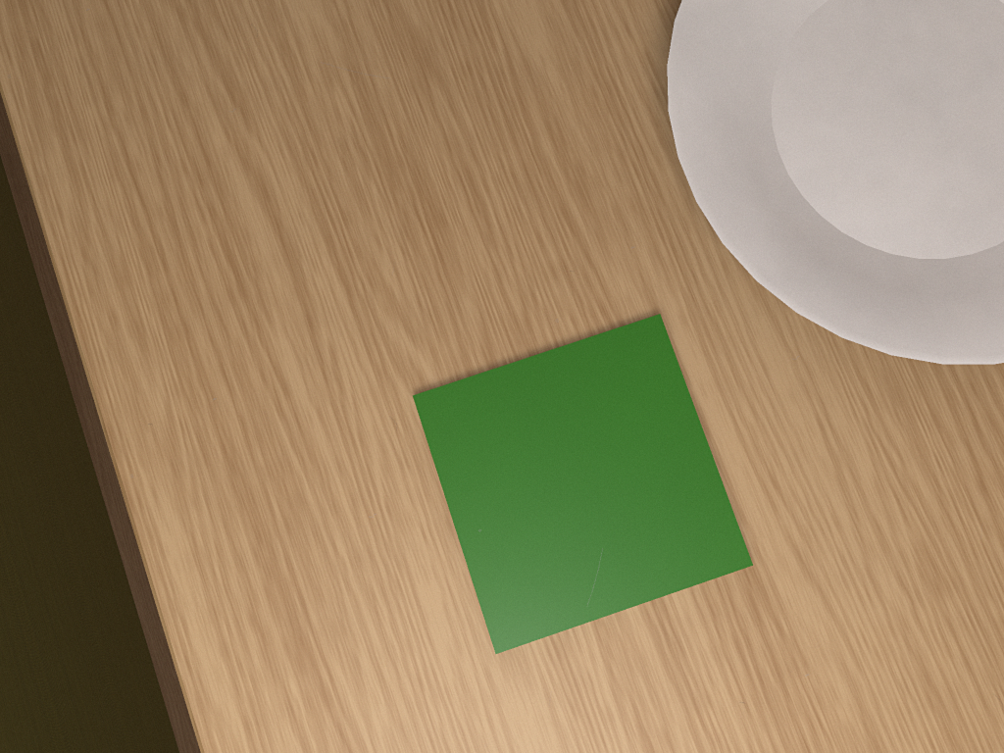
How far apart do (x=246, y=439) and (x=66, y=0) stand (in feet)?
0.61

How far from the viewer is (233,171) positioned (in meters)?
0.34

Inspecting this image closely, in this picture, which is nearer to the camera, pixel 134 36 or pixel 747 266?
pixel 747 266

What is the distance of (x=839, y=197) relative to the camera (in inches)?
13.12

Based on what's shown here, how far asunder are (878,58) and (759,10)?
0.162ft

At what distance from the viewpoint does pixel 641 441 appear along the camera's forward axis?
321 millimetres

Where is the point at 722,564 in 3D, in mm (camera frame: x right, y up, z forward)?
(76, -65, 315)

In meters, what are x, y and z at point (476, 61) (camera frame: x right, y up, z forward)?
(-0.010, 0.121, 0.347)

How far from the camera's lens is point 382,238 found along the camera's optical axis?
0.34 meters

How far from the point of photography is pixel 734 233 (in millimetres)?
313

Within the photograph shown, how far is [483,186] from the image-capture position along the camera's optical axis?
0.34 m

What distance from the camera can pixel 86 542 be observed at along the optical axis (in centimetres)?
89.4

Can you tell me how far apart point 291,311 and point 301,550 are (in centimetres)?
8.6

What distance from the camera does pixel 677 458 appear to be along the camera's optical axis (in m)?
0.32

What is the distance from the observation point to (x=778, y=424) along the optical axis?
0.33 m

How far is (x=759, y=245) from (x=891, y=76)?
0.09 m

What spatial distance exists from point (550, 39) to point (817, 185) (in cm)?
11.5

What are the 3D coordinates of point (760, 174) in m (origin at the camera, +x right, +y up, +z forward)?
(0.094, 0.074, 0.330)

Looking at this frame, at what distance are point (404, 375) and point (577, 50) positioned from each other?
0.14 m
